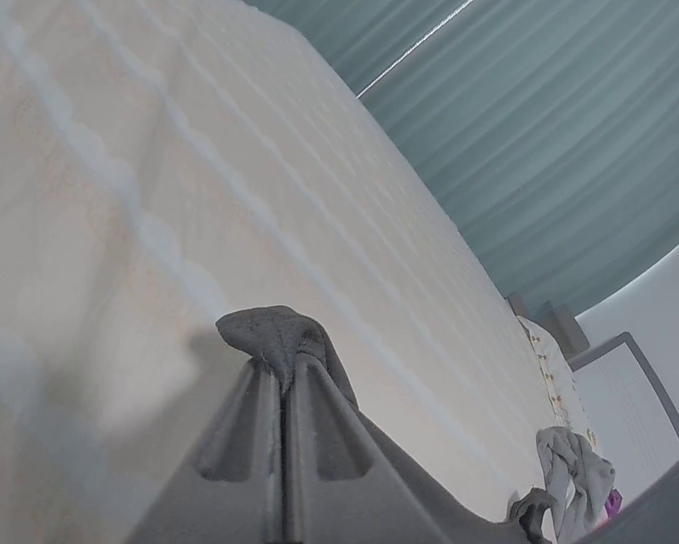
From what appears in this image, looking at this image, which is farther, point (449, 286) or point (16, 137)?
point (449, 286)

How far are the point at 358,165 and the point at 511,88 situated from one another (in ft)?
3.779

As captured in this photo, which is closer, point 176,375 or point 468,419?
point 176,375

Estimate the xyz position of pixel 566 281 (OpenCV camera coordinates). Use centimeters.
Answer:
(124.9, 10.7, 157.0)

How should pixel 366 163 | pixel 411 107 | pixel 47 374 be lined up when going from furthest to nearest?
pixel 411 107 > pixel 366 163 > pixel 47 374

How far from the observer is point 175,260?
11.9 cm

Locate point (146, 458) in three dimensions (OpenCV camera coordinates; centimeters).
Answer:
(-5.5, 6.0, 7.9)

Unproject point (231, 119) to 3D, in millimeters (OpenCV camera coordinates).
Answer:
(-81, -115, 209)

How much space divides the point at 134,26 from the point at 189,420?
26.2 centimetres

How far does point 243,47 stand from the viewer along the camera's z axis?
32.5 cm

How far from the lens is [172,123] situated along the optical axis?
151 mm

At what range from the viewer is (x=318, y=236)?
0.767ft

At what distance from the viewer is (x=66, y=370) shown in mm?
69

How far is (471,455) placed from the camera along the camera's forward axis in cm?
27.4

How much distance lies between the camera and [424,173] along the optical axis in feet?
4.511

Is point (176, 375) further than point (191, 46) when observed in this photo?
No

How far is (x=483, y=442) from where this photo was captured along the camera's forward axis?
1.032 ft

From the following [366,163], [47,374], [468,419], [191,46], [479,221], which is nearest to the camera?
[47,374]

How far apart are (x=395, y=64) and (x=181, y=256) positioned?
1.366 metres

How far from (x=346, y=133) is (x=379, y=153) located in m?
0.168

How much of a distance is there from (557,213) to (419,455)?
158.5 cm

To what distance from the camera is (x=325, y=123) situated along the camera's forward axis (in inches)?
16.76

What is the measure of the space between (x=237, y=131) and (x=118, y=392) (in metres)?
0.194
